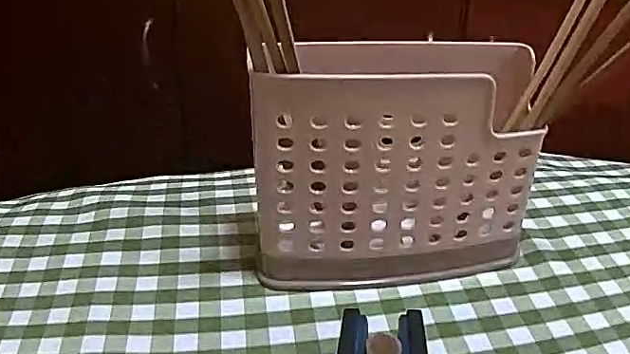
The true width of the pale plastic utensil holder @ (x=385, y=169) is 7.0 inches.
